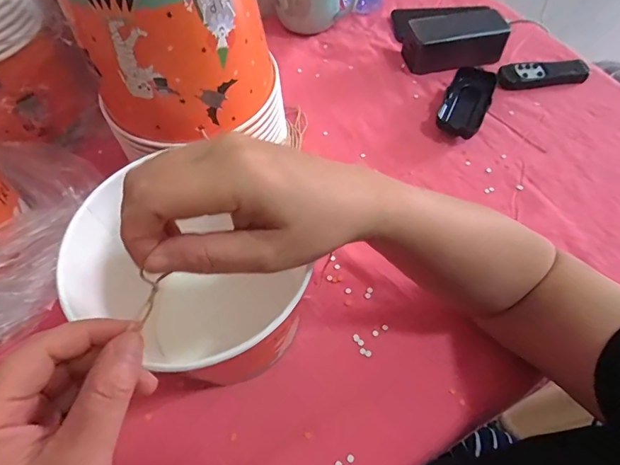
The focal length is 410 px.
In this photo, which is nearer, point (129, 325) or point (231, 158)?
point (231, 158)

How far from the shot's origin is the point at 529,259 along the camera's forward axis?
11.85 inches

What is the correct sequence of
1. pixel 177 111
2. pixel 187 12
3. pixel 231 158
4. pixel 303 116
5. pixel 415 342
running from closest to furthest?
pixel 231 158 → pixel 187 12 → pixel 177 111 → pixel 415 342 → pixel 303 116

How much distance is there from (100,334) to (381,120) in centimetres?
41.5

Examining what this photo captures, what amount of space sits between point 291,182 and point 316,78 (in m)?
0.406

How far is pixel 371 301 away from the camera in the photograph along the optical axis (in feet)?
1.255

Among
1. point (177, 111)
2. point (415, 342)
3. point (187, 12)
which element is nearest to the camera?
point (187, 12)

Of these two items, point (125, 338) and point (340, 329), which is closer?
point (125, 338)

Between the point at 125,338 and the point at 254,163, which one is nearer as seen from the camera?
the point at 254,163

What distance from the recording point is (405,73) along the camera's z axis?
0.554 m

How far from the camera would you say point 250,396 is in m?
0.340

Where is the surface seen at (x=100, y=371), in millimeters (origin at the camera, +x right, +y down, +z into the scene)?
(-90, 60, 179)

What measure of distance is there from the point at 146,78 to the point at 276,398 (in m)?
0.265

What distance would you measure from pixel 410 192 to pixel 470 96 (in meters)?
0.331

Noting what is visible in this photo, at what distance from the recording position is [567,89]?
0.539 m

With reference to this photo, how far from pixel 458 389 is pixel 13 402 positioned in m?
0.306

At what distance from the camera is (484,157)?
47.1 cm

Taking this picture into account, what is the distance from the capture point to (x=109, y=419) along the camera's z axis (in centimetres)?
17.2

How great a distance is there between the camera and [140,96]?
0.302 metres

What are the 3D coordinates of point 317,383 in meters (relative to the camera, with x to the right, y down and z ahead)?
(0.006, 0.127, 0.346)

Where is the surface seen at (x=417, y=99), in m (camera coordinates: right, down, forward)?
(0.138, -0.171, 0.518)

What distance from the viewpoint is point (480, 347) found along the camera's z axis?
35.3 centimetres

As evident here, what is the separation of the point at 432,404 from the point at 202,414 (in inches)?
7.43
